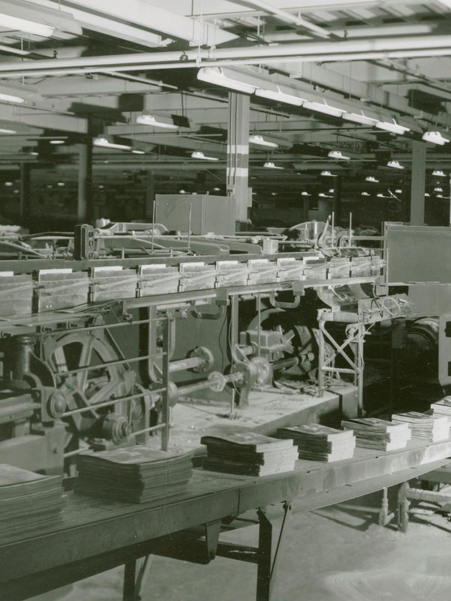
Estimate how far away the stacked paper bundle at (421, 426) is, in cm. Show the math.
Opposite edges: (391, 419), (450, 430)
Physical size ~ 35.8 cm
Size in pixels = sqrt((450 - 391)**2 + (430 - 419)**2) = 60 px
Focal length ~ 760 px
Depth = focal length * physical size / size in pixels = 760 * 35.8 / 60 = 453.5 cm
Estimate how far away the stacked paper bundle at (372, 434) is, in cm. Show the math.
Opposite edges: (341, 425), (411, 435)
Physical size ~ 39.5 cm
Size in pixels = sqrt((411 - 341)**2 + (435 - 425)**2) = 71 px
Depth = focal length * physical size / size in pixels = 760 * 39.5 / 71 = 422.8 cm
